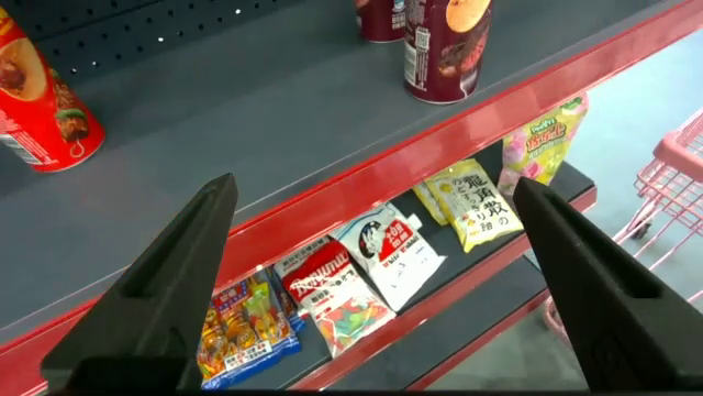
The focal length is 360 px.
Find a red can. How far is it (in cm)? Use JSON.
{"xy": [447, 25], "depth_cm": 25.2}
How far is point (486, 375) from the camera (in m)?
1.015
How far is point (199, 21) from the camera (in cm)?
43.4
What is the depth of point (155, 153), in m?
0.321
